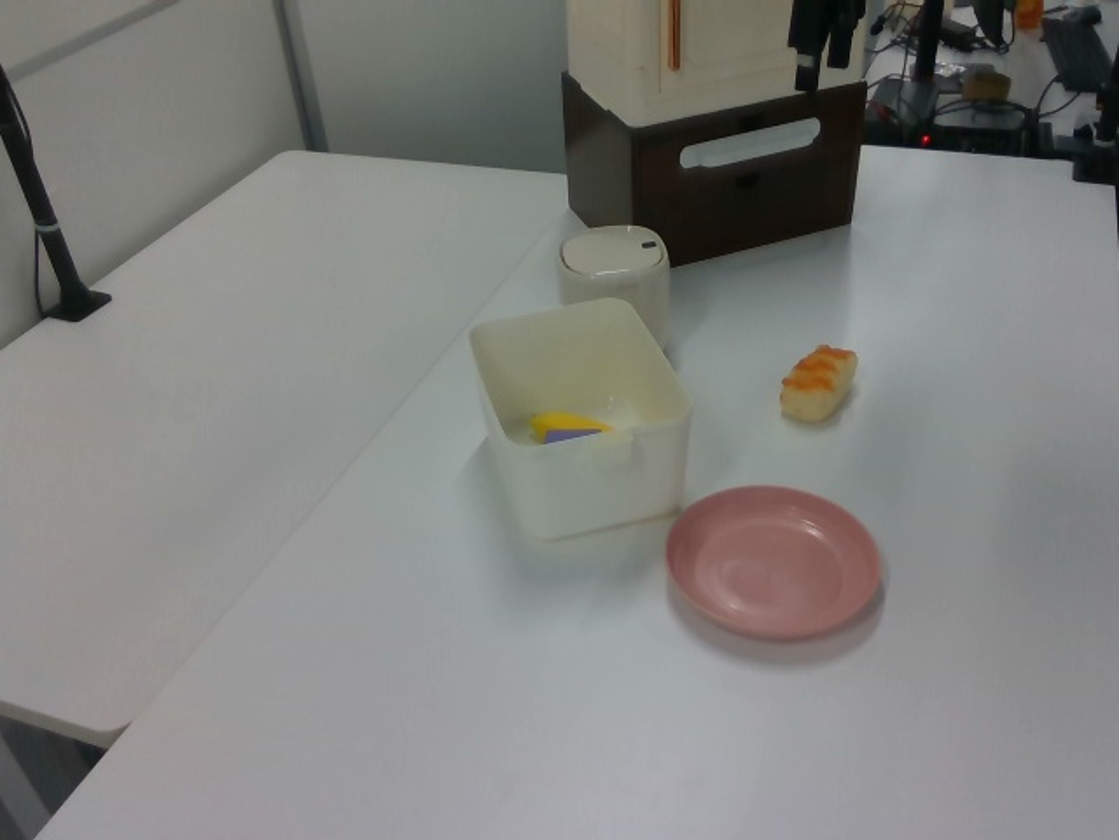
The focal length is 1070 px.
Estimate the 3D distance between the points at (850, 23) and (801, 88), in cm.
10.0
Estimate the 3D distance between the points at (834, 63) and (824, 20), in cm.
9.0
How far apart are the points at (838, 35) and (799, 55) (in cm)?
10.1
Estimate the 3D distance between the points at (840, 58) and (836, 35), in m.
0.023
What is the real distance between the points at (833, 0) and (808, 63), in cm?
6.1
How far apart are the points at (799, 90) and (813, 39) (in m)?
0.063
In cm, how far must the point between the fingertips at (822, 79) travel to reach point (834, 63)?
4.4
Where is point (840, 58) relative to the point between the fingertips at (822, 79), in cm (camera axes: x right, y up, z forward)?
2.4, 2.9, 2.4
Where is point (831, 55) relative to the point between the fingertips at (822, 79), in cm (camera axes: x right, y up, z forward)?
1.6, 3.4, 2.7
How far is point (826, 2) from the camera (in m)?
1.014
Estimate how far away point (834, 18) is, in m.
1.020
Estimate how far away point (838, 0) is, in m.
1.018
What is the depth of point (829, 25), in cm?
101.8
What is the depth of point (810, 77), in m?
1.037
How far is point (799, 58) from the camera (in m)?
1.033
